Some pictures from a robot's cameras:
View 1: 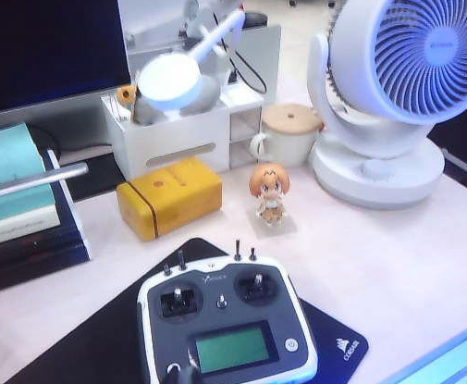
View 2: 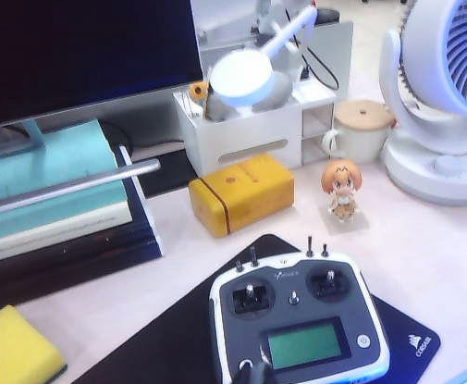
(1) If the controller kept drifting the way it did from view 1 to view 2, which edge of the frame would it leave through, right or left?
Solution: right
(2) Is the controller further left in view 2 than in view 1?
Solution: no
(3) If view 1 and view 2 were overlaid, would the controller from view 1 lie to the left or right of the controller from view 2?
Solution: left
